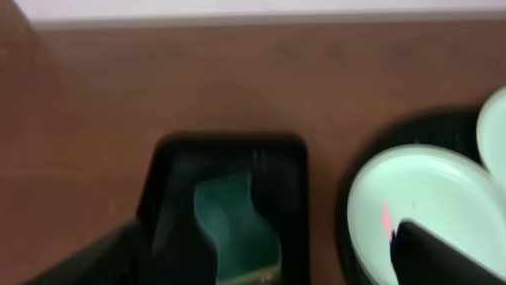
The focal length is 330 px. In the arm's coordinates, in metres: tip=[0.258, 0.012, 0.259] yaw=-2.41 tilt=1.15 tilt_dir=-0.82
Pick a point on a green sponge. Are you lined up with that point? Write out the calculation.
Green sponge: at (242, 235)
Going straight down, the gripper lands: below the picture
Offset right in the picture ≈ -0.040 m
Offset up in the picture ≈ 0.091 m
Picture right, in the arm's axes = (cos(yaw), sin(yaw)) = (cos(-2.41), sin(-2.41)) = (-0.744, -0.668)
Picture up, in the arm's axes = (-sin(yaw), cos(yaw)) = (0.668, -0.744)
Move = offset right * picture right + offset up * picture up = -0.040 * (-0.744, -0.668) + 0.091 * (0.668, -0.744) = (0.091, -0.041) m
Target = tip + move = (0.258, 0.012) + (0.091, -0.041) = (0.349, -0.029) m
Distance to move = sqrt(0.091^2 + (-0.041)^2) = 0.100 m
Lined up (within 0.02 m)? 0.100 >= 0.02, so no
